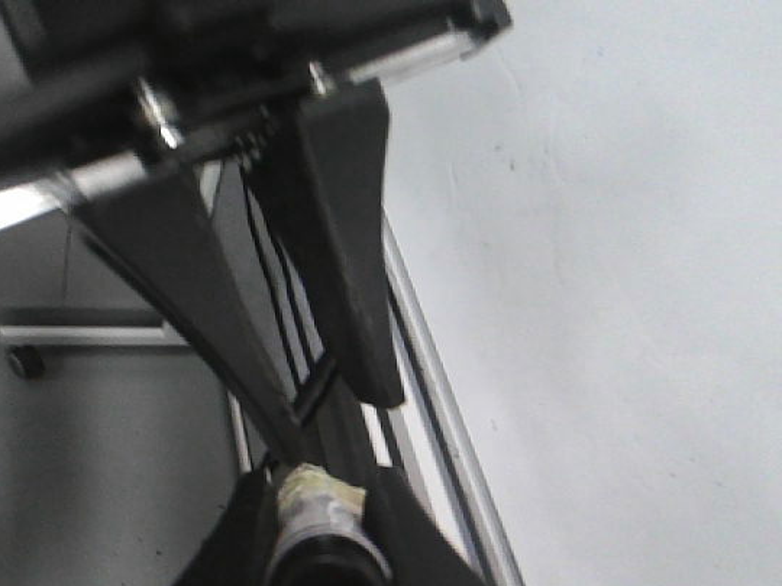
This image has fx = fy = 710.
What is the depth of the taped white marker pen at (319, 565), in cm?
8.1
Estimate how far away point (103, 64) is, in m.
0.133
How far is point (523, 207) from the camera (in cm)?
36.7
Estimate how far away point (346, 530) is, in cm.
8.7
